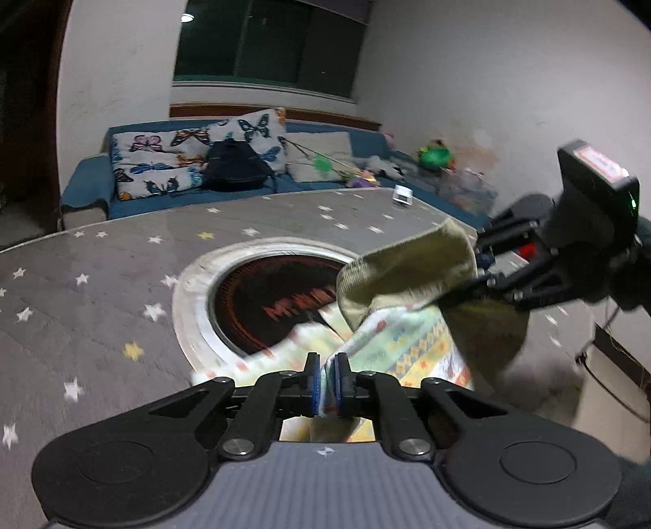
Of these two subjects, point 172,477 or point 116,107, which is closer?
point 172,477

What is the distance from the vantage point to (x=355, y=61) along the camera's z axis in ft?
8.699

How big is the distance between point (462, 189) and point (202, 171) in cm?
172.5

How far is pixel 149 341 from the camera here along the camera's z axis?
24.9 centimetres

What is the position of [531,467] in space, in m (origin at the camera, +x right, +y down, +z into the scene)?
(0.040, 0.036, 0.042)

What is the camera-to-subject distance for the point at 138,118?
138.5cm

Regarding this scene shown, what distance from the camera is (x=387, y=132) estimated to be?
2.661 m

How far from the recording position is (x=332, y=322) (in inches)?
12.76

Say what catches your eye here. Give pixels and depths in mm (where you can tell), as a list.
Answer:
- garment [407, 342]
- small white box [403, 195]: 781 mm
- blue sofa [94, 183]: 928 mm
- olive ribbed cloth [411, 269]
- black backpack [234, 167]: 1499 mm
- grey star-printed cover [102, 305]: 269 mm

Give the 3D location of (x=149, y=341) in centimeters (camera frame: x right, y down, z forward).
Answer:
(-17.2, 5.3, 24.9)

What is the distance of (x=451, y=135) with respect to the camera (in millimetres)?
2126

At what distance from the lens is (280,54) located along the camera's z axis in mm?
2235

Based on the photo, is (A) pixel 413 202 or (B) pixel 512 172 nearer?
(A) pixel 413 202

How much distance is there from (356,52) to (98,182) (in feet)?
9.721

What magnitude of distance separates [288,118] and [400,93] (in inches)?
44.52

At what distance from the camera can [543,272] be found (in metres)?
0.193

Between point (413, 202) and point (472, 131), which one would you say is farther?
point (472, 131)

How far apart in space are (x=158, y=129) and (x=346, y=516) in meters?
1.953
